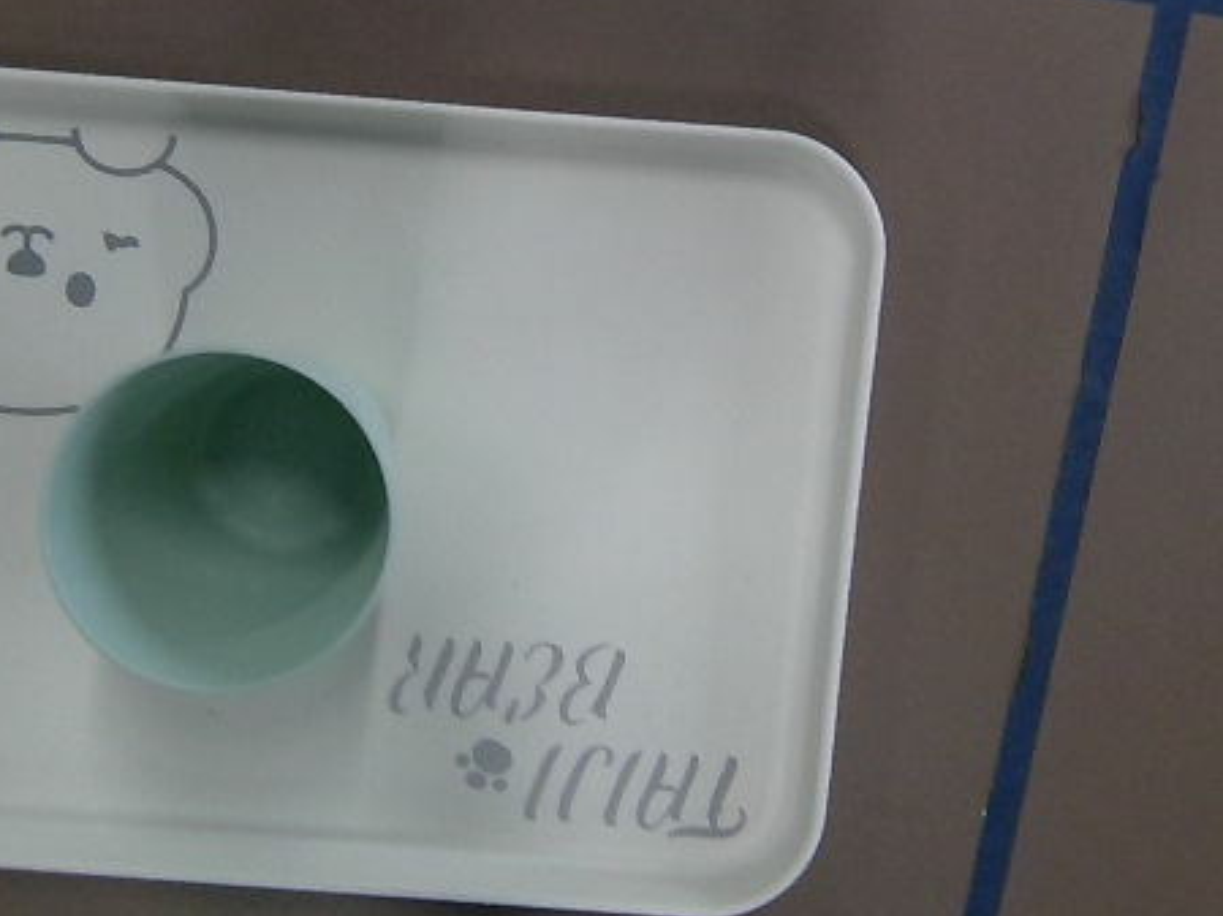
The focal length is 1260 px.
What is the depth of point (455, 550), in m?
0.36
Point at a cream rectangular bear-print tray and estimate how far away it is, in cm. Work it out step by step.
Location: (601, 322)
Endpoints: (257, 885), (320, 96)
Span in pixels = √((320 − 257)² + (885 − 96)²) = 792 px
Real span ≈ 22.3 cm
Distance from the camera = focal length × real span / span in pixels = 1260 × 22.3 / 792 = 35.5 cm
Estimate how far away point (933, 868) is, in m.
0.37
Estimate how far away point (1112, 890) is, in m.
0.37
